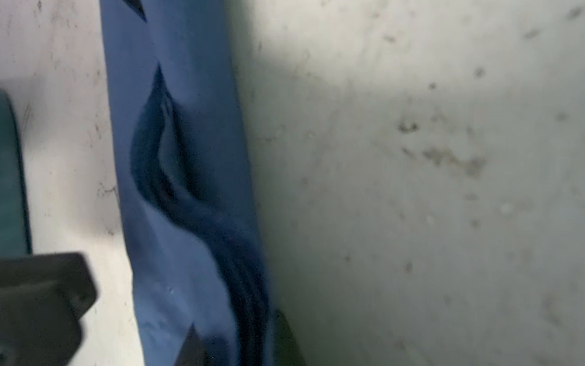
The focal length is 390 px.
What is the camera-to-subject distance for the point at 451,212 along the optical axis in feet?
0.23

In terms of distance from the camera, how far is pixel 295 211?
9.2 cm

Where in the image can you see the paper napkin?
(182, 60)

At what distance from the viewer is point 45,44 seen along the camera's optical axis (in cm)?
17.6

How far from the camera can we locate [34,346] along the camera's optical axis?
89 millimetres

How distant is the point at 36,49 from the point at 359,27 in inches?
7.60

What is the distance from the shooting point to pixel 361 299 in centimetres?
8.6

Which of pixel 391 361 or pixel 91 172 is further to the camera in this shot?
pixel 91 172

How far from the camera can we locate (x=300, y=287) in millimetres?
96

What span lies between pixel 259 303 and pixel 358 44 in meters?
0.06

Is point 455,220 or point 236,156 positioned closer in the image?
point 455,220

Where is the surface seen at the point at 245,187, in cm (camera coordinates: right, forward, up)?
(-1.2, 9.5, 0.0)

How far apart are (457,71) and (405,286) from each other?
37 millimetres

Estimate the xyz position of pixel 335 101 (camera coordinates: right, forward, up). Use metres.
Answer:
(0.008, 0.077, 0.015)

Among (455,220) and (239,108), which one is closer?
(455,220)

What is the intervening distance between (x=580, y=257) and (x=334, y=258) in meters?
0.04

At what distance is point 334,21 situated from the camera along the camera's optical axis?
73 millimetres

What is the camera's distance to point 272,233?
0.10 m
